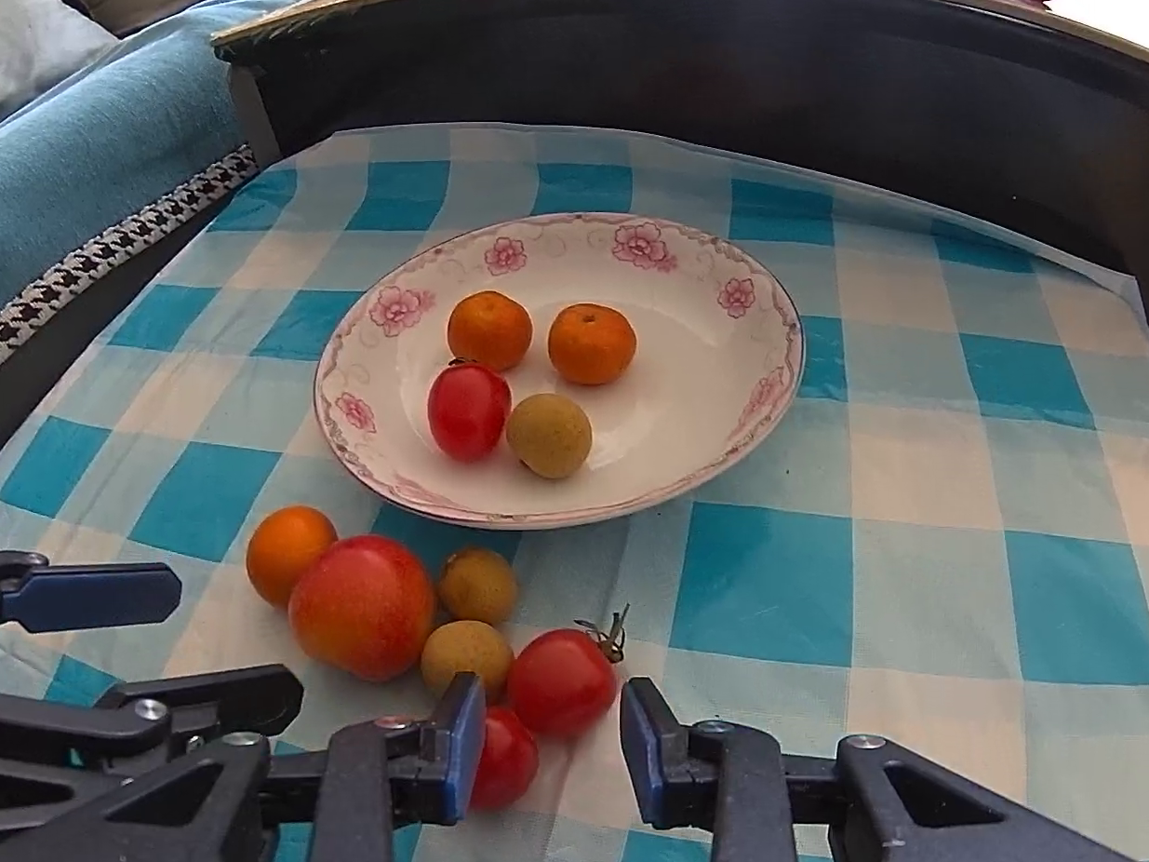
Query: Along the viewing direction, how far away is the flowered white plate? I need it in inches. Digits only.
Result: 9.9
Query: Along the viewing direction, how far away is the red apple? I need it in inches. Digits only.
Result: 7.4
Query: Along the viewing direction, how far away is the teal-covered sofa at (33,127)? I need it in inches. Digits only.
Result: 11.7
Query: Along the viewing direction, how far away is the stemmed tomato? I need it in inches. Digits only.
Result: 7.1
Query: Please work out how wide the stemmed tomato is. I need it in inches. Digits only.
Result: 1.1
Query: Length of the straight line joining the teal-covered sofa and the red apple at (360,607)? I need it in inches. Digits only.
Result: 16.4
